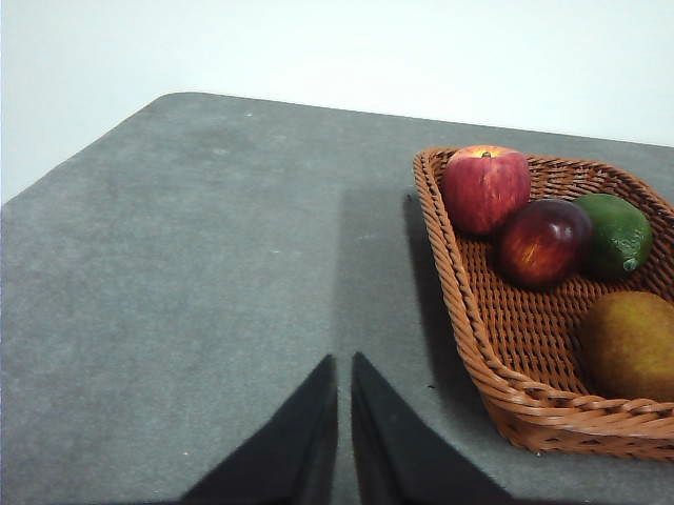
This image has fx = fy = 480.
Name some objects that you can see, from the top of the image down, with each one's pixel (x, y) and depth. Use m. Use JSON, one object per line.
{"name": "red apple", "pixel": [481, 185], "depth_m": 0.361}
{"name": "green avocado", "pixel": [621, 240], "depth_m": 0.334}
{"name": "red apple", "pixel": [544, 242], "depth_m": 0.316}
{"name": "brown round fruit", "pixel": [627, 338], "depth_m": 0.250}
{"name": "brown wicker basket", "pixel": [520, 349], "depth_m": 0.291}

